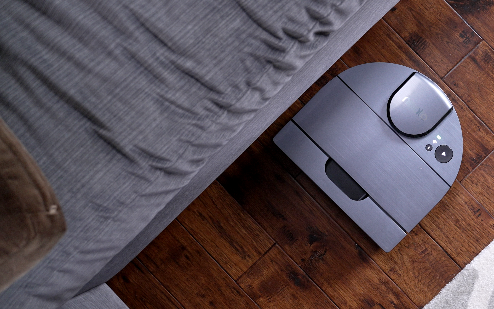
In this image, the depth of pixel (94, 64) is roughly 50 centimeters.
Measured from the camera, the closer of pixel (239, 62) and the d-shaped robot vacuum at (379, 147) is pixel (239, 62).
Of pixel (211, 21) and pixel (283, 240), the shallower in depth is pixel (211, 21).
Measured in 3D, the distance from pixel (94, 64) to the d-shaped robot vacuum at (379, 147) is 55 centimeters.
